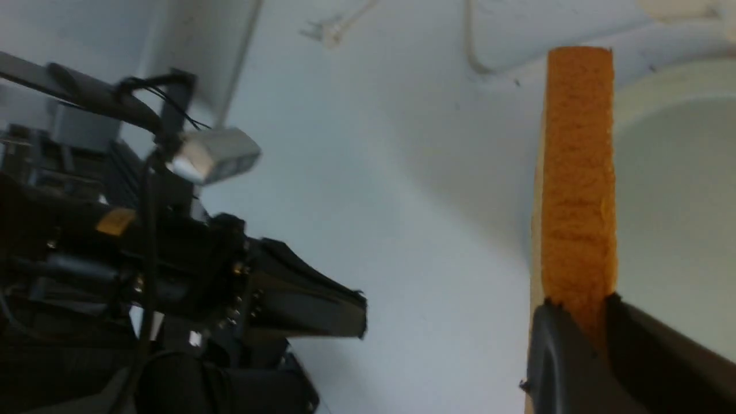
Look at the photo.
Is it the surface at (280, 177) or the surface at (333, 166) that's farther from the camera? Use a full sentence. From the camera's viewpoint, the farther of the surface at (280, 177) and the surface at (333, 166) is the surface at (280, 177).
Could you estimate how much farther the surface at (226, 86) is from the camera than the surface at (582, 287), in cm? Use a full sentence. Compared with the surface at (582, 287), the surface at (226, 86) is farther from the lens by 80.0 cm.
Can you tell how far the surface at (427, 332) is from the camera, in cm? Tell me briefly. The surface at (427, 332) sits 44.4 cm from the camera.
